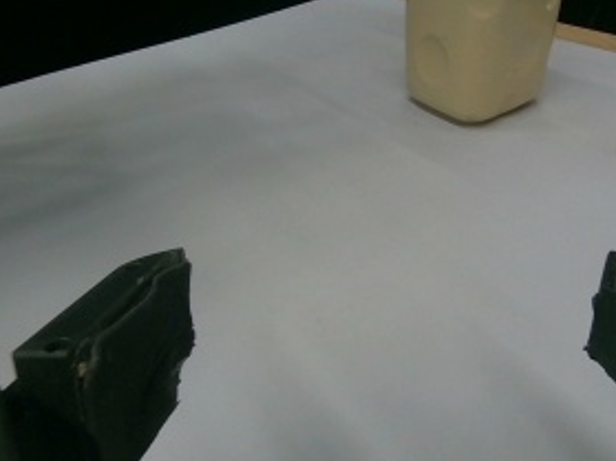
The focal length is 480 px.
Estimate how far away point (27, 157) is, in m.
0.36
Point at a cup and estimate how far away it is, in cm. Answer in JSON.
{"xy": [480, 43], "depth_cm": 29.4}
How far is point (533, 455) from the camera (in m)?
0.17
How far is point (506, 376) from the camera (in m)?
0.19
